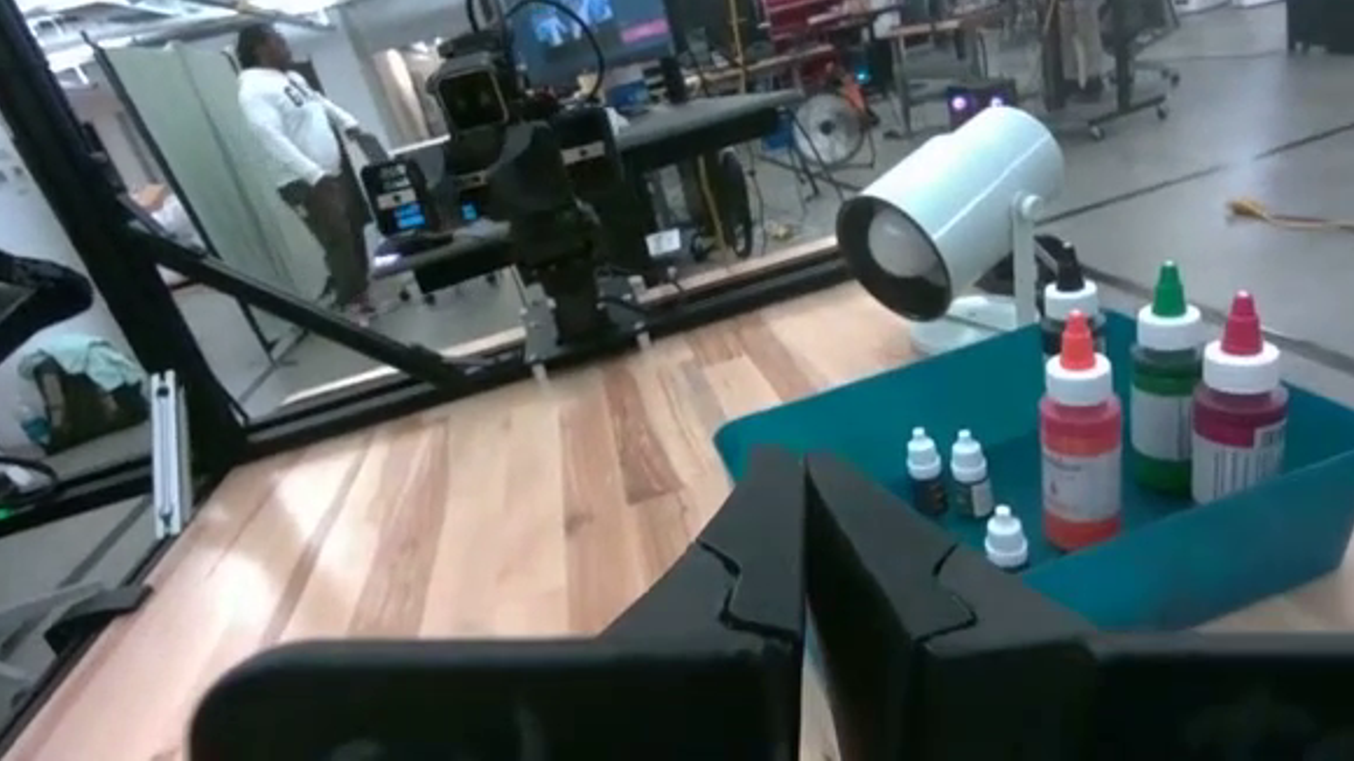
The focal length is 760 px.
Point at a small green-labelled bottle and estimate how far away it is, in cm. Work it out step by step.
Location: (1168, 351)
Edges: (1160, 488), (1172, 262)
Size in the image = √((1172 - 1160)² + (488 - 262)²) = 226 px
True size ≈ 11.7 cm
Distance from the camera = focal length · true size / size in the image = 760 · 11.7 / 226 = 39.3 cm
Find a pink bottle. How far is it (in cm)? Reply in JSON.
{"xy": [1240, 412], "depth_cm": 32.1}
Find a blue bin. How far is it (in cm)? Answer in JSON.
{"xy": [1198, 561], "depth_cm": 30.4}
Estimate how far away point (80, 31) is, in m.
3.615
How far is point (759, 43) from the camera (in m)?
3.947
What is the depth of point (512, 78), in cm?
56.0
